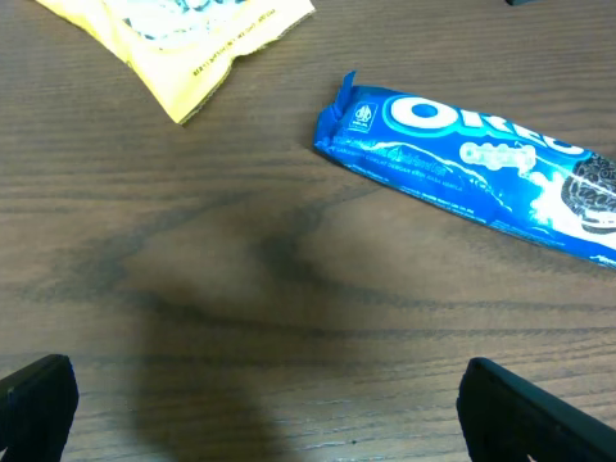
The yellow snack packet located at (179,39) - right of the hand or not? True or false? false
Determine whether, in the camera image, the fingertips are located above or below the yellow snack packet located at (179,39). In the camera image, the fingertips are below the yellow snack packet located at (179,39).
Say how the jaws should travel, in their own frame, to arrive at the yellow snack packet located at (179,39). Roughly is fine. It's 0.04 m left, 0.07 m up and 0.17 m forward in the gripper's frame.
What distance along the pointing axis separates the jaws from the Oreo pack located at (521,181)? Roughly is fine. About 0.10 m along the axis.
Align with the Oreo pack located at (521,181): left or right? That's right.
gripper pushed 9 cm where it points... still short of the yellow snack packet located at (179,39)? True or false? true
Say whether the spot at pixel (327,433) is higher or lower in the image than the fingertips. The spot at pixel (327,433) is lower in the image.
